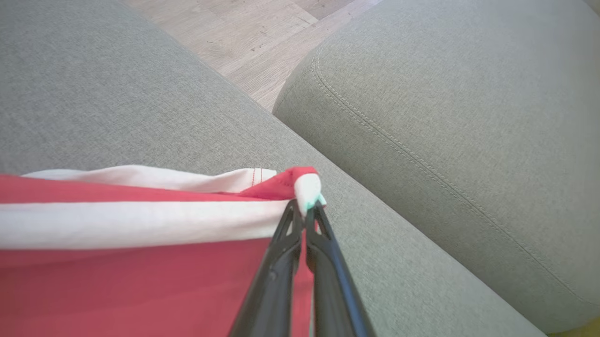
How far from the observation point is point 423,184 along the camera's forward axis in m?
0.296

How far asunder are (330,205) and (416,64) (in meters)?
0.274

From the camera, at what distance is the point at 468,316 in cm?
18.8

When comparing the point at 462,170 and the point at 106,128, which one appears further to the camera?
the point at 462,170

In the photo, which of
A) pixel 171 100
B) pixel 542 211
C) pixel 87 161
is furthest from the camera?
pixel 542 211

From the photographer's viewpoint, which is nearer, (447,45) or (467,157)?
(467,157)

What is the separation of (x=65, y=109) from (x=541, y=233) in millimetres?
509

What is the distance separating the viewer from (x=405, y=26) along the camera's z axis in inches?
14.99

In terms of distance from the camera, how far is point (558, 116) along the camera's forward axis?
0.355m

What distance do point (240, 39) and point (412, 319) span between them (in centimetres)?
94.6

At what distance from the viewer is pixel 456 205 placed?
11.39 inches

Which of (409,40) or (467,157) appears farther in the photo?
(409,40)

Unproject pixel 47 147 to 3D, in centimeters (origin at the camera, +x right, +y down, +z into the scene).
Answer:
(-18.3, -2.9, 15.8)

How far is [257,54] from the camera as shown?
0.789 metres

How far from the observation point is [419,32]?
14.77 inches

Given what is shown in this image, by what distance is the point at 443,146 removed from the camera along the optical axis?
0.957ft

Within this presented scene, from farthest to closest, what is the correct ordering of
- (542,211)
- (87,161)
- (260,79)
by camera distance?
1. (260,79)
2. (542,211)
3. (87,161)

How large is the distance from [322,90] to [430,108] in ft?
0.475

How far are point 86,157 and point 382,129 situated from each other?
299 mm

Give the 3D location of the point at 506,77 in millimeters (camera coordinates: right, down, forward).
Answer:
(331, -177, 358)

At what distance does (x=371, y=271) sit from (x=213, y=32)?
0.955 meters

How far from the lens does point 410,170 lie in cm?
29.7

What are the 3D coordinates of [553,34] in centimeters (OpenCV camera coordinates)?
(61.4, -37.1, 51.6)
